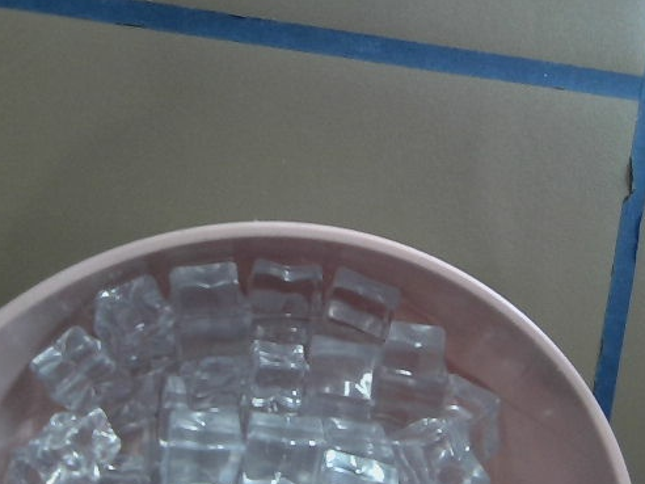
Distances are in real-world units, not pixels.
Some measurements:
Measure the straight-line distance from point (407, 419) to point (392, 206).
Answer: About 8.4 cm
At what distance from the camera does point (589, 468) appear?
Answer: About 17.1 cm
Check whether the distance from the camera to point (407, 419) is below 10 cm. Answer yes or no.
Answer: No
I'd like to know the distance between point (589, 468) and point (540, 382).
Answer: About 2.8 cm
